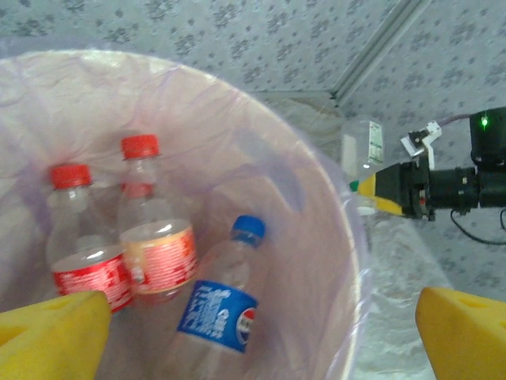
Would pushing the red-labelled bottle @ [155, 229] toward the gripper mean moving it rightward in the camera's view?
yes
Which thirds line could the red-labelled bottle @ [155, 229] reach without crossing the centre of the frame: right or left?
left
